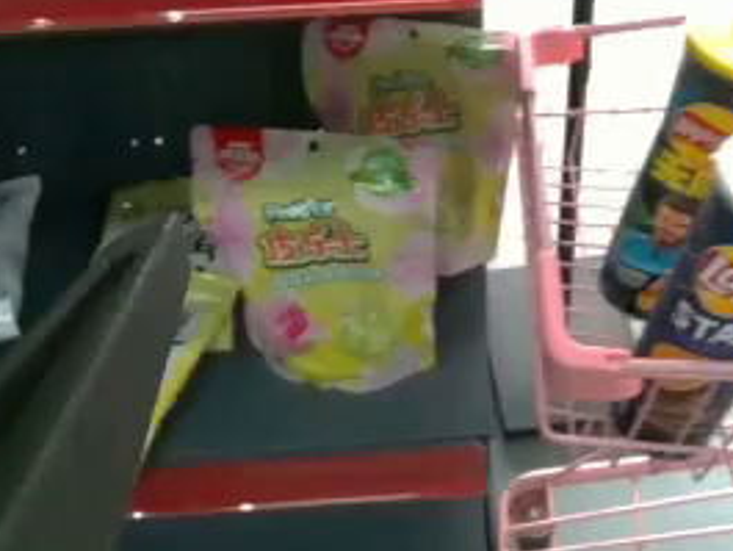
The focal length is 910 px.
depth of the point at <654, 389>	46.6 cm
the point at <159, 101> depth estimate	80.9 cm
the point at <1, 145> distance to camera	84.8 cm
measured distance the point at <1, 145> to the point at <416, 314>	42.7 cm
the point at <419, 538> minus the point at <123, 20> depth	65.4 cm
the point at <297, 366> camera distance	70.1 cm
